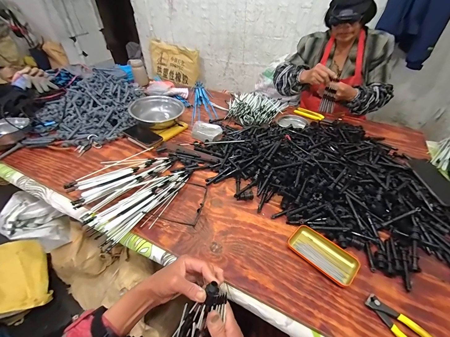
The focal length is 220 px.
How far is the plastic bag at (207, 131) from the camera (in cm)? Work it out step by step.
Edges: (192, 129), (221, 135)
True size ≈ 11.7 cm
Size in pixels = √((221 - 192)² + (135 - 129)²) = 30 px
Depth = focal length · true size / size in pixels = 220 · 11.7 / 30 = 85.8 cm
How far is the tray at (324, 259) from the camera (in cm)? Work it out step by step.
Edges: (293, 232), (354, 277)
True size ≈ 17.2 cm
Size in pixels = √((354 - 293)² + (277 - 232)²) = 76 px
Depth = focal length · true size / size in pixels = 220 · 17.2 / 76 = 49.8 cm
